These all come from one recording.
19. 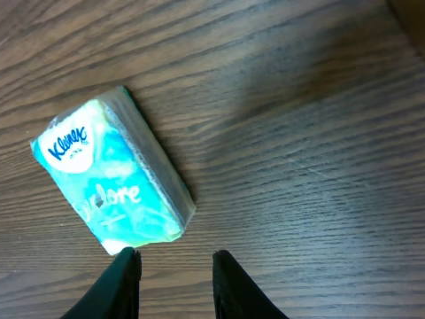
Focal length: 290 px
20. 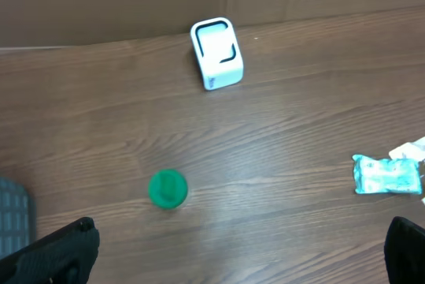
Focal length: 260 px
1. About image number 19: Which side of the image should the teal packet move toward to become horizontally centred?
Right
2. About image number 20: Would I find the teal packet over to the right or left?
Right
